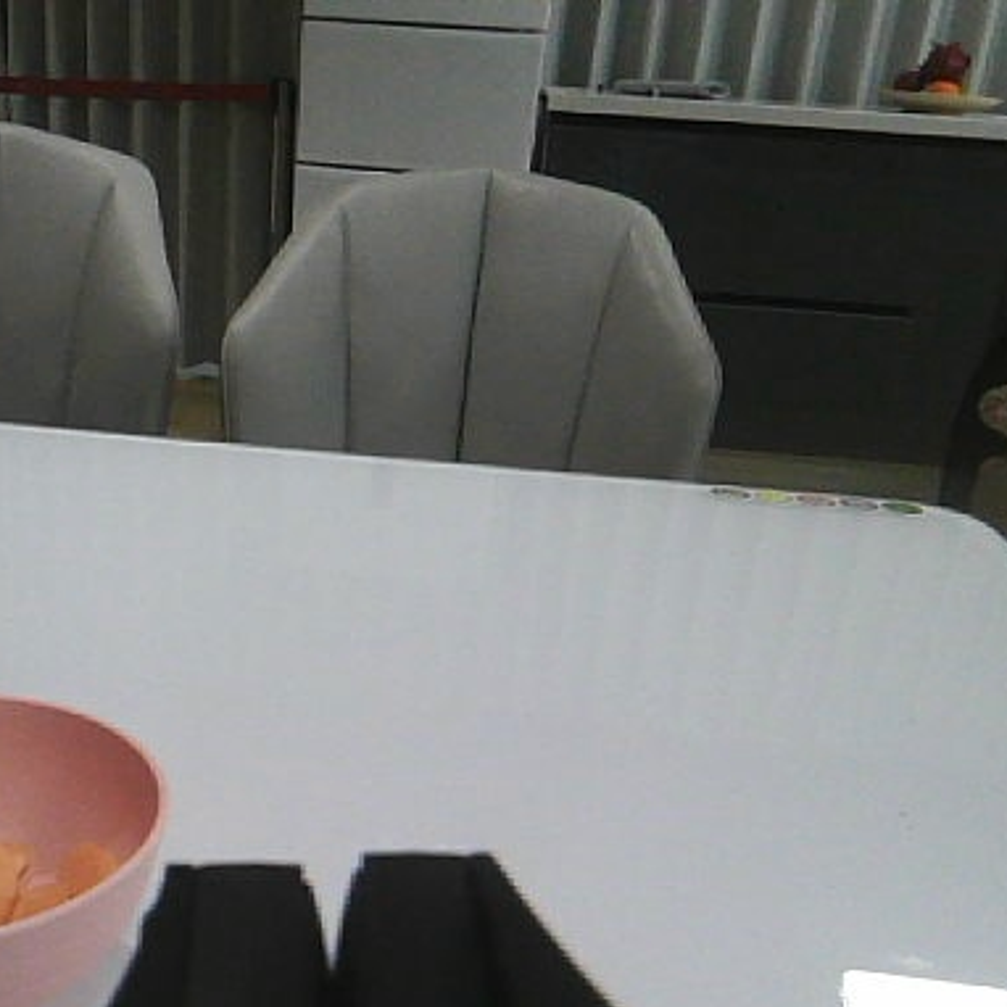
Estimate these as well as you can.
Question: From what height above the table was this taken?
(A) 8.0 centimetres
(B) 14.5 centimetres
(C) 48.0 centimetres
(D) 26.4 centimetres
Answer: (D)

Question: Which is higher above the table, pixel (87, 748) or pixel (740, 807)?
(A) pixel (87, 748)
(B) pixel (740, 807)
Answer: (A)

